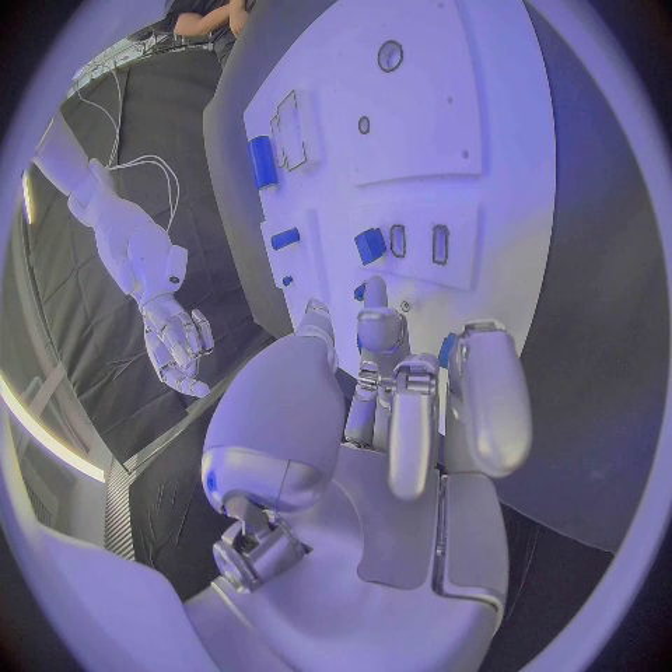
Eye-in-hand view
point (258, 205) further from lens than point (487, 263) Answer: yes
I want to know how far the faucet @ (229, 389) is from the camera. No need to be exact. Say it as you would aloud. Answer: no faucet in this image
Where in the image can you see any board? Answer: (464, 156)
